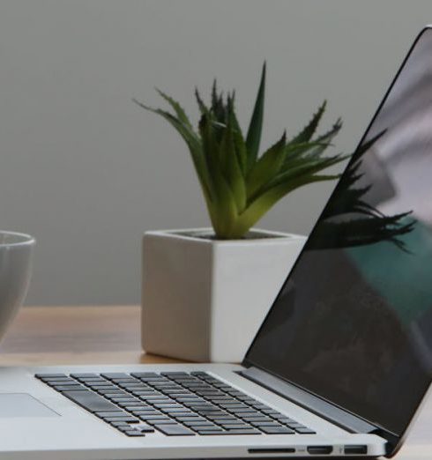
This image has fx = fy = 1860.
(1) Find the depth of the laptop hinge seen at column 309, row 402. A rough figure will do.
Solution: I'd say 1.2 meters.
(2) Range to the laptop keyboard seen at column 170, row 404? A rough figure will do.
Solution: About 1.1 meters from the camera.
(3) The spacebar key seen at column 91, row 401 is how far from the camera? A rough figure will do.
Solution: Roughly 1.1 meters.
